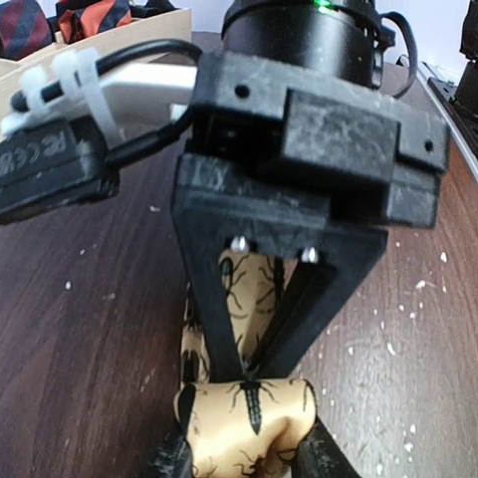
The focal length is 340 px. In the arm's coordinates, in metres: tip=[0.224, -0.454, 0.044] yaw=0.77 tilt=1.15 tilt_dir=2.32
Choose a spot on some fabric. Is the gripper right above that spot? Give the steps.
Fabric: pixel (14, 29)
Going straight down, the gripper lands at: (247, 422)
Error right in the picture ~ -0.244 m
Error up in the picture ~ 0.306 m
Picture right, in the arm's axes = (cos(yaw), sin(yaw)) = (cos(0.77), sin(0.77)) = (0.718, 0.696)
Picture up, in the arm's axes = (-sin(yaw), cos(yaw)) = (-0.696, 0.718)
Move = error right * picture right + error up * picture up = -0.244 * (0.718, 0.696) + 0.306 * (-0.696, 0.718) = (-0.388, 0.050) m
New position = tip + move = (0.224, -0.454) + (-0.388, 0.050) = (-0.164, -0.404) m
Length of the move = sqrt((-0.388)**2 + 0.050**2) = 0.391 m
Lined up (within 0.02 m)? 0.391 >= 0.02, so no
